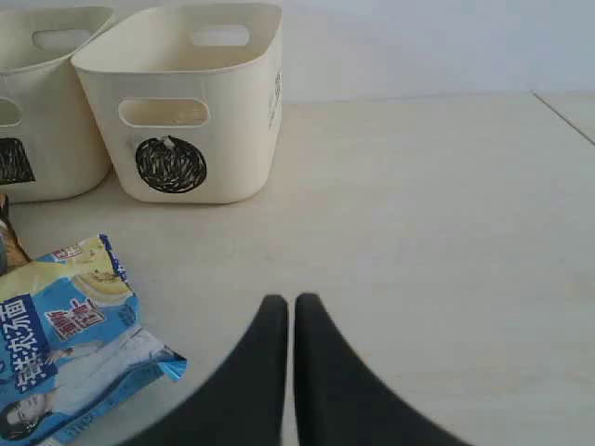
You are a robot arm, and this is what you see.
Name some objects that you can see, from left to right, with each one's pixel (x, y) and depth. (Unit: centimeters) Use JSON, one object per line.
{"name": "cream plastic basket", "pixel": [52, 147], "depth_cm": 45.3}
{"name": "blue snack bag", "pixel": [74, 347], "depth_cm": 29.0}
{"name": "cream plastic basket", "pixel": [185, 100], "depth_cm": 44.5}

